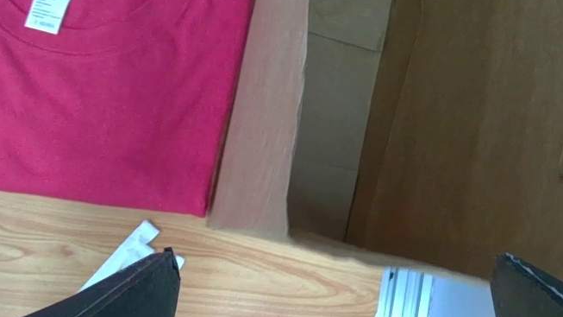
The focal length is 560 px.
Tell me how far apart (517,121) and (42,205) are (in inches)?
14.08

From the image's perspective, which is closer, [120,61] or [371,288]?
[120,61]

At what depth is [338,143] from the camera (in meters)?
0.490

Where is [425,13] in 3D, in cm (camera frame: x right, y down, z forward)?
(11.3, -11.2, 43.3)

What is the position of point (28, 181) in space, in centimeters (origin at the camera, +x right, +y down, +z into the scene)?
(-19.1, 1.9, 44.3)

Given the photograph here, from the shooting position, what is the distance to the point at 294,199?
478 mm

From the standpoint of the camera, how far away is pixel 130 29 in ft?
1.505

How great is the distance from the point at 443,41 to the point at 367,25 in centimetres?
12.7

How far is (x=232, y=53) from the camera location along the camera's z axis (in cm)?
47.3

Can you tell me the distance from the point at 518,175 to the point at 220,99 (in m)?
0.267

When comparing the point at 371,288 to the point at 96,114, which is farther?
the point at 371,288

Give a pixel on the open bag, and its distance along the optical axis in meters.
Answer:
(465, 86), 0.343 meters

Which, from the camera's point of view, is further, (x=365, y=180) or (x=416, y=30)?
(x=365, y=180)

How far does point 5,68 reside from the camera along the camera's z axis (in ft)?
1.451

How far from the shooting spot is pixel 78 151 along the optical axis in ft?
1.464

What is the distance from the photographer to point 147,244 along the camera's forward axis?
0.459 metres

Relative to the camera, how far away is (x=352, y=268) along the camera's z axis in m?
0.486

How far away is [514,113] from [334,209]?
22.2 centimetres
